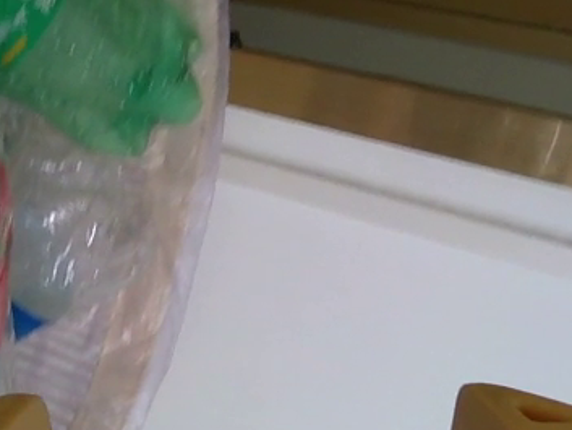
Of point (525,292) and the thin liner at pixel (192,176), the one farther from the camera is point (525,292).
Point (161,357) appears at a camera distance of twenty-seven centimetres.
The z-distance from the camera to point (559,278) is forty-eight centimetres.
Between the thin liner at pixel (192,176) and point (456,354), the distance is thirty-three centimetres.
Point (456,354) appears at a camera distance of fifty-one centimetres.
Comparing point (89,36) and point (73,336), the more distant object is point (73,336).
